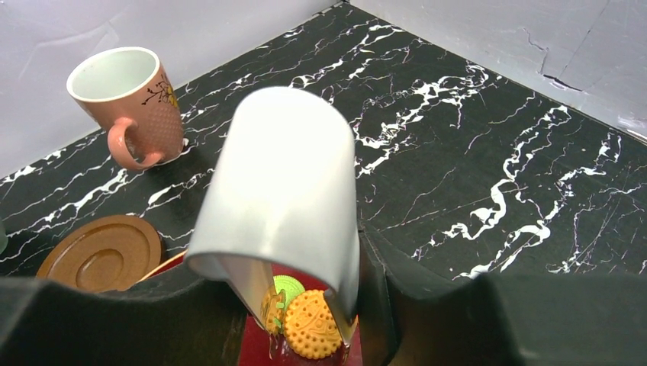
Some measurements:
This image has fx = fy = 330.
To pick up the pinkish cup @ (133, 101), how wide is it across?
=> 7.3 centimeters
What does the pinkish cup @ (133, 101) measure lengthwise?
=> 11.8 centimeters
I need to know which is nearer the camera, the round orange biscuit @ (310, 332) or the pinkish cup @ (133, 101).
=> the round orange biscuit
